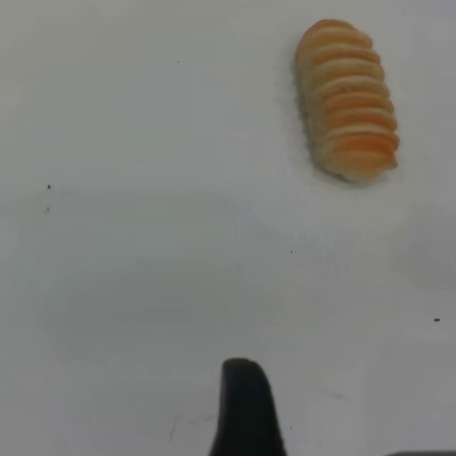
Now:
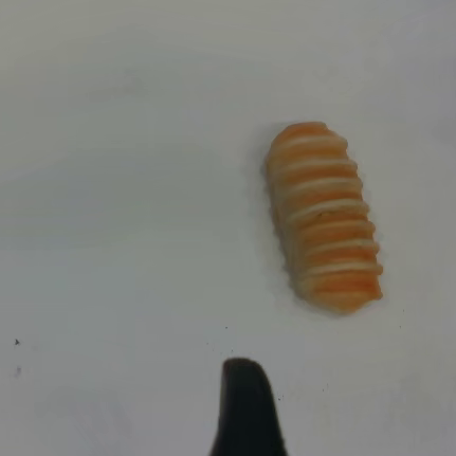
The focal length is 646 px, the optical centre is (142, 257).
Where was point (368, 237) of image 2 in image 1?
[387, 110]
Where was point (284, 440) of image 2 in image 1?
[295, 286]
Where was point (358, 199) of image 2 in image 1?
[379, 81]
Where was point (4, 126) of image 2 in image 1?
[56, 19]
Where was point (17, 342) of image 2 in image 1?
[50, 189]
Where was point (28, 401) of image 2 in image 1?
[55, 237]
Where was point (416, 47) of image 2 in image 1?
out of view
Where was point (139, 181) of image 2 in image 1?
[174, 69]
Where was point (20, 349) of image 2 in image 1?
[52, 195]
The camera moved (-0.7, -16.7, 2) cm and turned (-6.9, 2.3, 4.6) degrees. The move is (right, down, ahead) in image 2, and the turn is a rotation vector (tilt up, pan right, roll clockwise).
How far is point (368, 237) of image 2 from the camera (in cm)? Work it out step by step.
In image 1: (387, 110)
Lens distortion: small
Without the rotation = (387, 110) rotated by (6.9, -2.3, -4.6) degrees = (350, 9)
Parallax in y = 9 - 237 = -228 px
Pixels from centre = 9 - 257 = -248 px
Depth = (focal length * move down - pixels from centre * move ahead) / parallax = (646 * (-16.7) - (-248) * 2) / (-228) = (-10788.2 - (-496)) / (-228) = -10292.2 / (-228) = 45.1 cm
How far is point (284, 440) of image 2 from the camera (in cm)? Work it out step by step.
In image 1: (295, 286)
Lens distortion: small
Without the rotation = (295, 286) rotated by (6.9, -2.3, -4.6) degrees = (267, 197)
Parallax in y = 197 - 440 = -243 px
Pixels from centre = 197 - 257 = -60 px
Depth = (focal length * move down - pixels from centre * move ahead) / parallax = (646 * (-16.7) - (-60) * 2) / (-243) = (-10788.2 - (-120)) / (-243) = -10668.2 / (-243) = 43.9 cm
